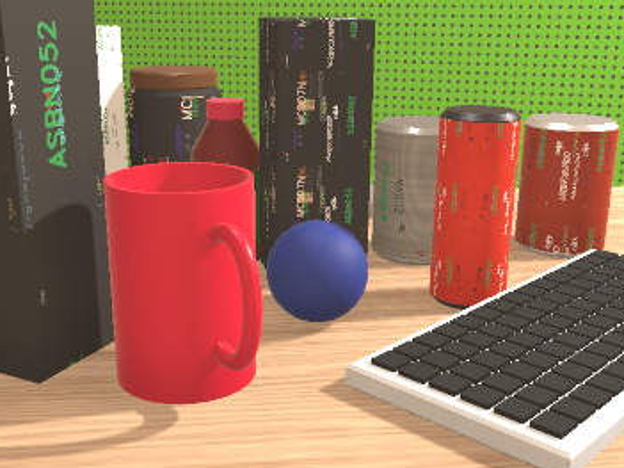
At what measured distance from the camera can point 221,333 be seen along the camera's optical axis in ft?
1.353

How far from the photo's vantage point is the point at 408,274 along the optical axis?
618mm

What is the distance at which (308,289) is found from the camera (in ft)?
1.607

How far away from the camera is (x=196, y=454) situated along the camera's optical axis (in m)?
0.370

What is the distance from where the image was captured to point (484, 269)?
1.761 ft

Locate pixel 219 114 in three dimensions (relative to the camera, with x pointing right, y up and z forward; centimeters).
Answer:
(-7.1, 9.1, 60.9)

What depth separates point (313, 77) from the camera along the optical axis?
54.6 centimetres

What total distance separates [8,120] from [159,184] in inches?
3.65

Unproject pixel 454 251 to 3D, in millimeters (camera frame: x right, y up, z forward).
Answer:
(96, -12, 538)

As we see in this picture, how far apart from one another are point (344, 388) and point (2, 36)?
251mm

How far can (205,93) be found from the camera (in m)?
0.686

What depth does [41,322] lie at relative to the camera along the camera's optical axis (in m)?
0.429
